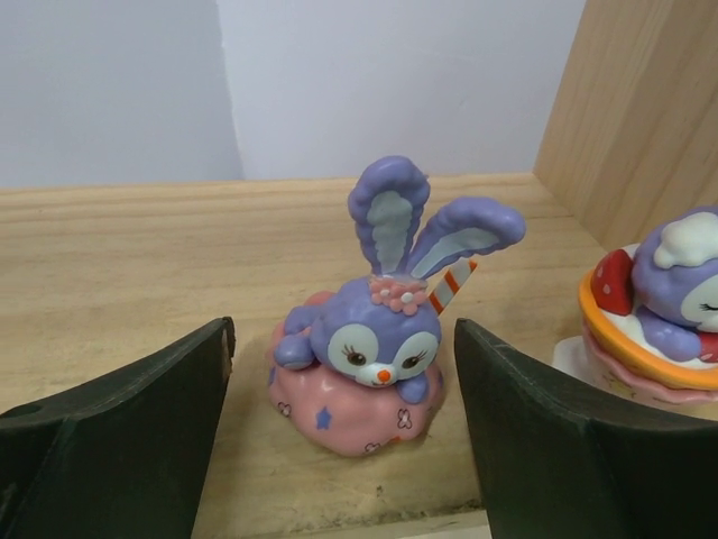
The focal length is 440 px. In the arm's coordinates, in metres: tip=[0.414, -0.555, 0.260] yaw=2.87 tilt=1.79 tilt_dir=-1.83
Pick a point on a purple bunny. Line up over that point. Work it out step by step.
Purple bunny: at (674, 275)
Spot straight below the gripper: (341, 369)
Offset right in the picture: about 0.082 m
Offset up in the picture: about -0.021 m, ignoring height (the point only appears above the landing spot because of the viewpoint)
Picture right, in the arm's axes = (cos(yaw), sin(yaw)) = (cos(2.87), sin(2.87)) = (-0.963, 0.268)
Picture up, in the arm's axes = (-sin(yaw), cos(yaw)) = (-0.268, -0.963)
Move = offset right * picture right + offset up * picture up = 0.082 * (-0.963, 0.268) + (-0.021) * (-0.268, -0.963) = (-0.073, 0.042) m
Target = tip + move = (0.414, -0.555) + (-0.073, 0.042) = (0.341, -0.513) m
Distance to move = sqrt((-0.073)^2 + 0.042^2) = 0.084 m
Lined up to begin with (within 0.02 m)? 0.084 >= 0.02, so no
